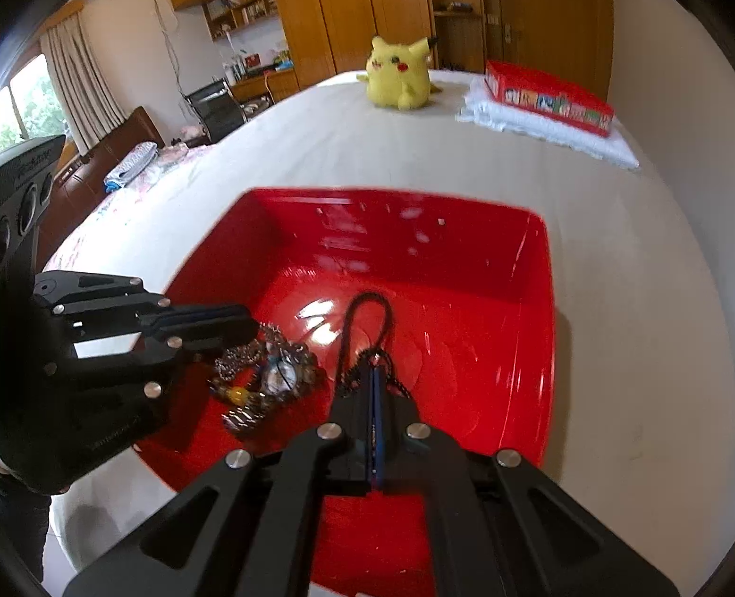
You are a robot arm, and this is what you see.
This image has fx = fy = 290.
Which is farther away in this picture, the spot at (325, 204) or the spot at (300, 63)?
the spot at (300, 63)

Can you see whether the spot at (260, 364) or the spot at (516, 130) is farther from the camera?
the spot at (516, 130)

Identify whichever of the spot at (452, 389) and the spot at (134, 281) lies farther from the camera.
the spot at (452, 389)

Tell me the distance from the viewpoint to the spot at (551, 433). Use cm. Round it. Say it as you would aloud.
fourteen centimetres

